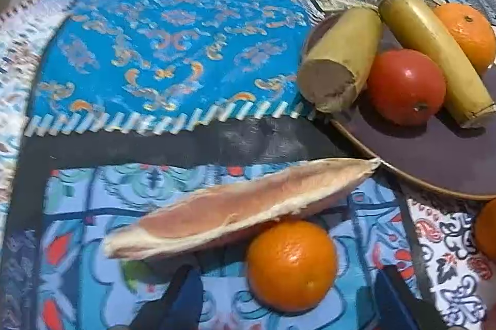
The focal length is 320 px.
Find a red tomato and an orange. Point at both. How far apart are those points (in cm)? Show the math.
Red tomato: pixel (405, 85), depth ≈ 16.4 cm
Orange: pixel (293, 260), depth ≈ 11.3 cm
Gap across the image ≈ 10.5 cm
Depth gap = 16.4 - 11.3 = 5.1 cm
Total distance = √(gap across the image² + depth gap²) = √(10.5² + 5.1²) = 11.7 cm
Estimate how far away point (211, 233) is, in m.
0.108
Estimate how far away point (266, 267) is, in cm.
11.3
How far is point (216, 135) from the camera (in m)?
0.170
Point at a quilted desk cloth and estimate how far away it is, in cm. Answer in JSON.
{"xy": [178, 32], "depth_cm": 21.2}
